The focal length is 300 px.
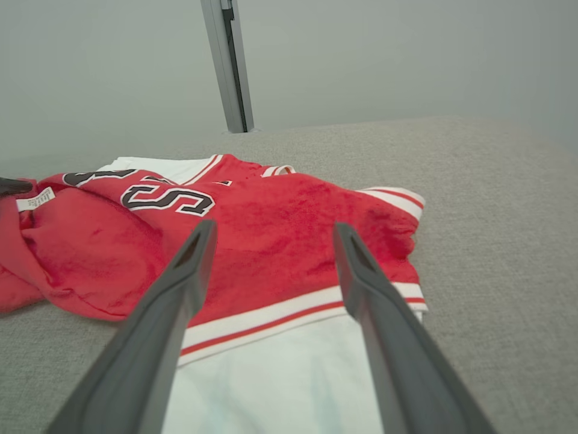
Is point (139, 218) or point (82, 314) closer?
point (82, 314)

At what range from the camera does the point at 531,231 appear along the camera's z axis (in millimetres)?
223

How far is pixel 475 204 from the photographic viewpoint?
24.8 centimetres

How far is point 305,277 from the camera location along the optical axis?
17.9 cm

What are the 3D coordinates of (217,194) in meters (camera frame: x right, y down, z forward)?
(-0.053, -0.017, 0.214)

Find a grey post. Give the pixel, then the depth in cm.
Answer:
(228, 67), 60.4 cm

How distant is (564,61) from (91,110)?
1.021 meters

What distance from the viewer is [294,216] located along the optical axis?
0.195 metres

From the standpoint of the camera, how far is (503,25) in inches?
21.49

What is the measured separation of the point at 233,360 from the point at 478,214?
21.5 cm

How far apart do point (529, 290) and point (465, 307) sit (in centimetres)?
4.6

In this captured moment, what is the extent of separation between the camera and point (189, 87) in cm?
62.3

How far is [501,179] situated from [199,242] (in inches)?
11.50

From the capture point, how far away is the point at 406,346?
0.066 metres

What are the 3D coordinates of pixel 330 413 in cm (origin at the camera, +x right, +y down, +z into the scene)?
(2.0, 9.4, 14.1)

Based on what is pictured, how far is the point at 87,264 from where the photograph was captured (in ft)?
0.604

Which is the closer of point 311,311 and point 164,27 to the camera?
point 311,311

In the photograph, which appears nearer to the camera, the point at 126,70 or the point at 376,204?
the point at 376,204
